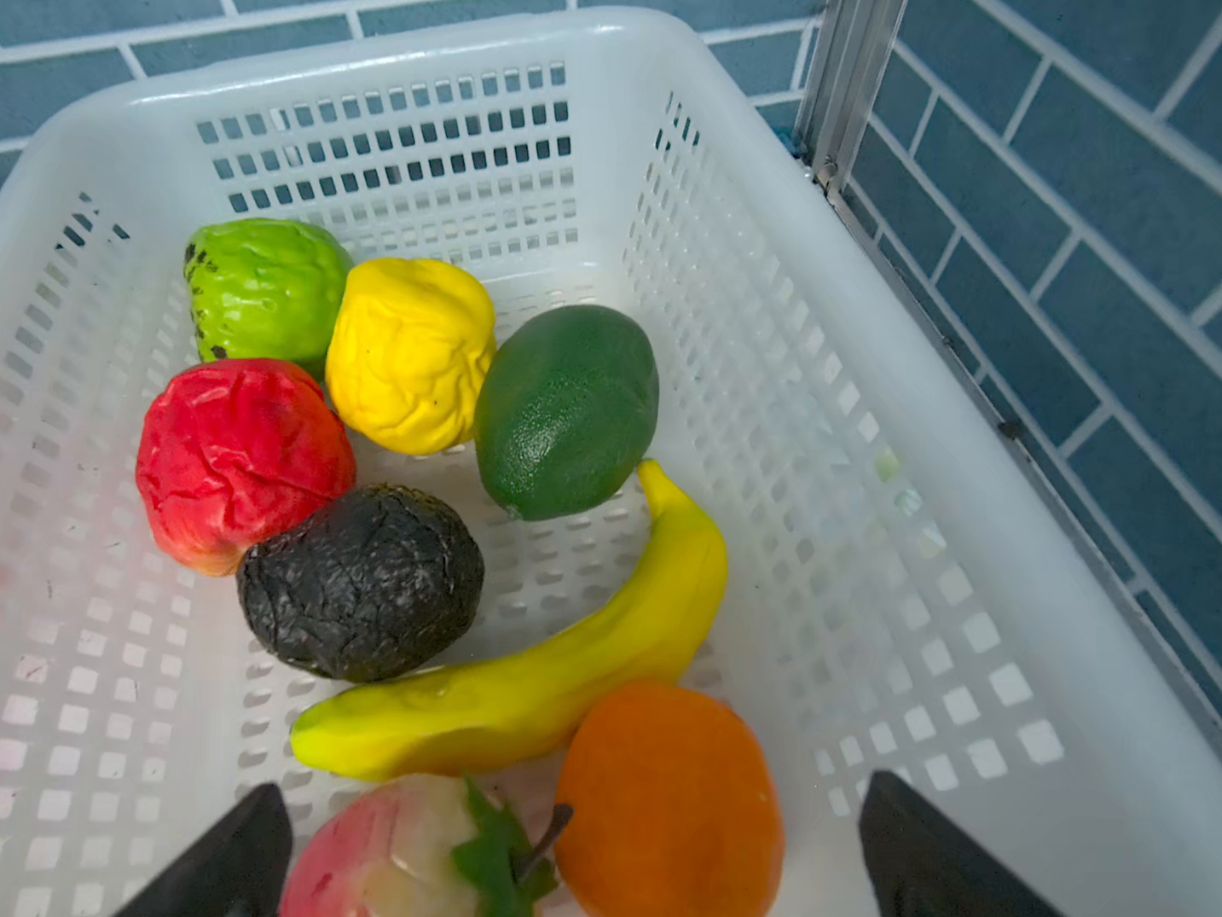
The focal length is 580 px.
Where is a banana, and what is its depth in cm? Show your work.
Pixel: (479, 716)
Edges: (376, 781), (717, 529)
Span in pixels = √((717 − 376)² + (781 − 529)²) = 424 px
Actual span ≈ 13.5 cm
Distance = focal length × actual span / span in pixels = 580 × 13.5 / 424 = 18.5 cm
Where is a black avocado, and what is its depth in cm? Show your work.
Pixel: (360, 592)
Edges: (320, 510), (411, 668)
Span in pixels = √((411 − 320)² + (668 − 510)²) = 182 px
Actual span ≈ 5.4 cm
Distance = focal length × actual span / span in pixels = 580 × 5.4 / 182 = 17.2 cm
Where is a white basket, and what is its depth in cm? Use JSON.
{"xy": [14, 702], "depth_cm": 15.0}
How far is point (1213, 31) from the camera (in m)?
0.211
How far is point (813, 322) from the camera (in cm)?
16.6
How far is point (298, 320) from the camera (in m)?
0.235
